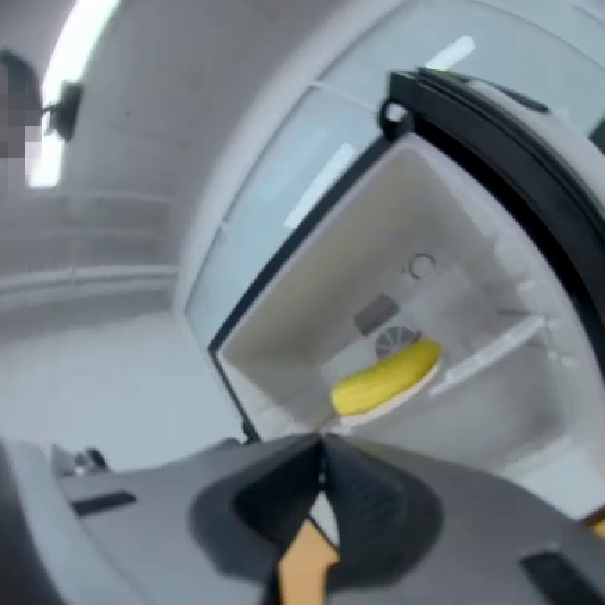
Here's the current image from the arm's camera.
narrower than 2 cm, the corn?
1: No
2: Yes
Answer: 1
Before I go further, how long is the corn?
1: 39 cm
2: 24 cm
3: 15 cm
4: 10 cm
Answer: 3
How far is the corn from where the picture was taken?
1: 24 cm
2: 17 cm
Answer: 1
